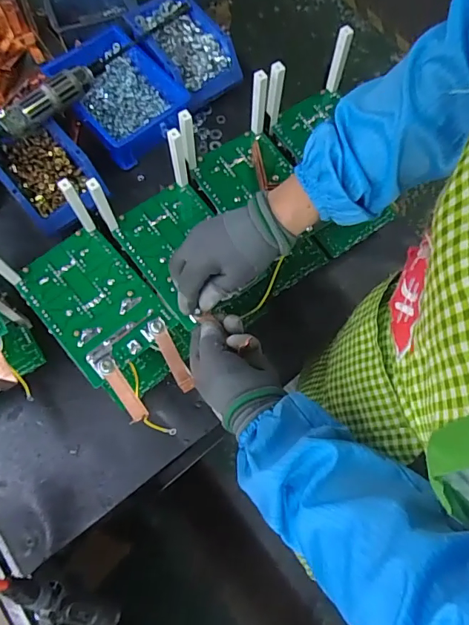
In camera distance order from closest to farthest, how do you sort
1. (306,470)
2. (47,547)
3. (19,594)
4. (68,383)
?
(306,470) < (19,594) < (47,547) < (68,383)

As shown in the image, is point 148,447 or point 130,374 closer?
point 130,374

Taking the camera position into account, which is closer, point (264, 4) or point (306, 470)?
point (306, 470)

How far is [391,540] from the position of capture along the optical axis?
278 millimetres

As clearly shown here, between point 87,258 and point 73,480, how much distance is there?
275 millimetres

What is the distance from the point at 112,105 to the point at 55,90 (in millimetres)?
118

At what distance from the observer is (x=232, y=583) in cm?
109.5

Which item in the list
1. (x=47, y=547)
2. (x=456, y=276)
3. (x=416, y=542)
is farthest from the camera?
(x=47, y=547)

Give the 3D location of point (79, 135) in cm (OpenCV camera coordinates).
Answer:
(-25.4, -28.9, 72.3)

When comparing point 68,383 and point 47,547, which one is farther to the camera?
point 68,383

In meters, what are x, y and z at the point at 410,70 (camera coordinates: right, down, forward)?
(0.130, -0.180, 0.328)

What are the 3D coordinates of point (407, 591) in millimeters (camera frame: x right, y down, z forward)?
(101, 163, 259)

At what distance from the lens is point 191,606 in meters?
1.063

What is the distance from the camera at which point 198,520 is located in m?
1.179

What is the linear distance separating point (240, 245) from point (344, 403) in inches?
7.75

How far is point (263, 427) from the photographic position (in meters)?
0.365

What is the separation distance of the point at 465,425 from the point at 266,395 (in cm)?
22.2

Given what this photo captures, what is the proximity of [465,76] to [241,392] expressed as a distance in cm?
30.0

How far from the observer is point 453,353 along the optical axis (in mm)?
209

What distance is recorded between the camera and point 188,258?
0.423 meters

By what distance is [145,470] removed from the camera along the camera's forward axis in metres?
0.558

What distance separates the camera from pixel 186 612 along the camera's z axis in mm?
1056

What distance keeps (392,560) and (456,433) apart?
0.117 m
